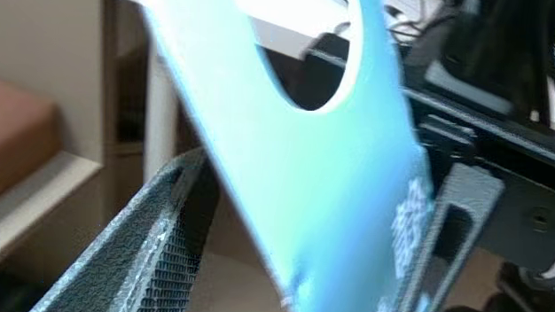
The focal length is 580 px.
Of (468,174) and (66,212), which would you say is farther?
(66,212)

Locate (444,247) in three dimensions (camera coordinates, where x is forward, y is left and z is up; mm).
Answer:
(170, -51, -28)

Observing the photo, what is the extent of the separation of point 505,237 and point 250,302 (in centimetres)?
109.9

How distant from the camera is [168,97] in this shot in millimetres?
844

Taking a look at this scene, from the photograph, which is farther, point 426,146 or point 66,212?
point 66,212

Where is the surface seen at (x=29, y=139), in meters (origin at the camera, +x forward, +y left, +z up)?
(0.815, 0.316, 0.019)

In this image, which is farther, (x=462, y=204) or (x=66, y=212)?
(x=66, y=212)

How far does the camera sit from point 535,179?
185 millimetres

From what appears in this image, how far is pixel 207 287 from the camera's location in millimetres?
1274

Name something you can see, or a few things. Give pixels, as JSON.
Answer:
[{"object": "sign", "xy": [313, 194]}]

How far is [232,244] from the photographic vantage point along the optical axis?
1.382 metres

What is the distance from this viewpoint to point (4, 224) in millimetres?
768

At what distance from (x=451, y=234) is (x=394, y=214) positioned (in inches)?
1.14

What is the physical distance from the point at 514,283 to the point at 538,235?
1.069 feet

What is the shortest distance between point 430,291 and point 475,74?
0.271ft

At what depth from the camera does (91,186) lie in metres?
0.913

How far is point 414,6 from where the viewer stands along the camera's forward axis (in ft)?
2.746

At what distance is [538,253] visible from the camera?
200mm
